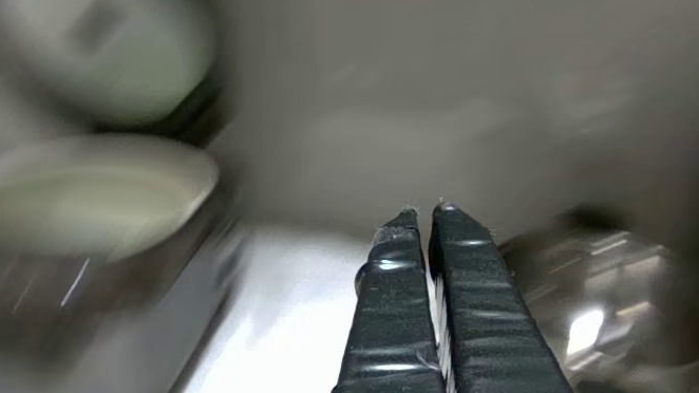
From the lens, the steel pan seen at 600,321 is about 29.5 in away.
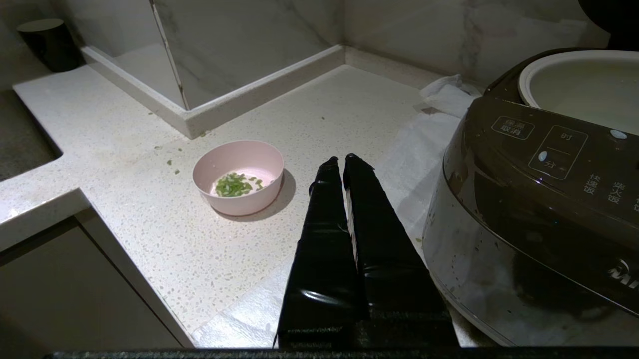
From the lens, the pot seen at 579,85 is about 14.2 in away.
